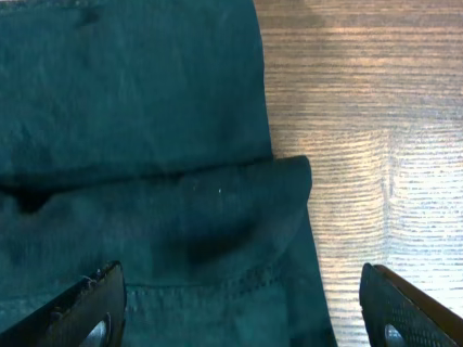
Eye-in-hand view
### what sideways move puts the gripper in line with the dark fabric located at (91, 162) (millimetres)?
left by 69 millimetres

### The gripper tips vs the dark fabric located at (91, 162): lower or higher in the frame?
lower

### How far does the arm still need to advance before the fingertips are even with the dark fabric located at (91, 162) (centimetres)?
approximately 6.4 centimetres

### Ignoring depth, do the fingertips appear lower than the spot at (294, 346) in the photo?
no

